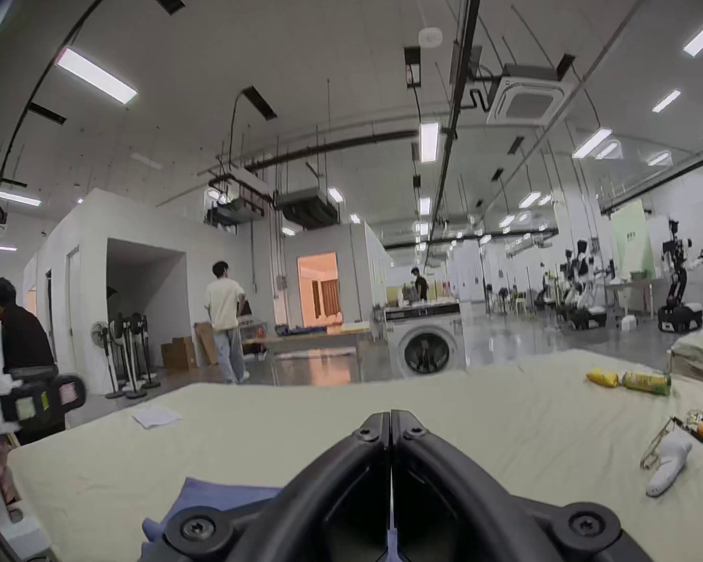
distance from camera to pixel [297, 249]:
7.550 m
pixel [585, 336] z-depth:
3.094 m
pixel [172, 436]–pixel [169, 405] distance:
0.352 m
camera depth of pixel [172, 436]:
0.651 m
